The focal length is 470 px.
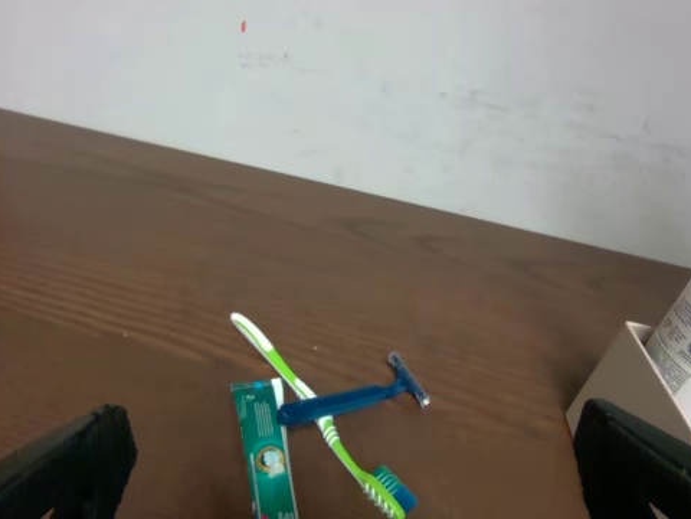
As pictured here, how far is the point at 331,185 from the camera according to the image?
62.3 centimetres

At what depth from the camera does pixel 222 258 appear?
1.420 feet

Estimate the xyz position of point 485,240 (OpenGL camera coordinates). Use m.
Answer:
(0.172, 0.024, -0.573)

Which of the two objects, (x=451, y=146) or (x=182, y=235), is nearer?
(x=182, y=235)

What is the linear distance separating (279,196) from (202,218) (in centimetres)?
11.0

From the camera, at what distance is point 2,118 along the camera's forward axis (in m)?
0.600

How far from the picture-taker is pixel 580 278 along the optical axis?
53.7cm

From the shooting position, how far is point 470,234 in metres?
0.576

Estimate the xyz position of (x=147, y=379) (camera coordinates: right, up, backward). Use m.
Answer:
(-0.128, -0.078, -0.301)

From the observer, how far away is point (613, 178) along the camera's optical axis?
1.866 feet

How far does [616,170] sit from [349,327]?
406 mm

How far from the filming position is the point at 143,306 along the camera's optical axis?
14.08 inches

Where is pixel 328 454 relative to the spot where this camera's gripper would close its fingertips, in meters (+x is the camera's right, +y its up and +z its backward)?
(-0.009, -0.082, -0.182)

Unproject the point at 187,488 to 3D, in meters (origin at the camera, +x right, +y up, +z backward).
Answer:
(-0.084, -0.122, -0.247)

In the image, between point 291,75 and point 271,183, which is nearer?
point 291,75

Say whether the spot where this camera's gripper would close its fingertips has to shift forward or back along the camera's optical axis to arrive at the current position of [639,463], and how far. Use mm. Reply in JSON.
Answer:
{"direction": "back", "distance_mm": 20}

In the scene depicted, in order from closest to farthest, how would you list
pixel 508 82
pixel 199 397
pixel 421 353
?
pixel 199 397 < pixel 421 353 < pixel 508 82

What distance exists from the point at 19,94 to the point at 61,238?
0.341 meters

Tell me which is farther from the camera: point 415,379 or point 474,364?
point 474,364

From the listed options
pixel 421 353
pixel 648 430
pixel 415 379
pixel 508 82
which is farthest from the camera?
pixel 508 82

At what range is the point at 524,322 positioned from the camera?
440 mm

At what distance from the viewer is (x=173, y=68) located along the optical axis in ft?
1.873

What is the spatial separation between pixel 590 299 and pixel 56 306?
501mm

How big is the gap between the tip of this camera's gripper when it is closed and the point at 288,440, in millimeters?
203

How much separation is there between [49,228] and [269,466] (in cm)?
31.8

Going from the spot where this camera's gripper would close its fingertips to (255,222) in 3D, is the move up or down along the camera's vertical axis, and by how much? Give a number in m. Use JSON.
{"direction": "up", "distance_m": 0.073}

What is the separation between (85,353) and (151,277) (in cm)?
9.4
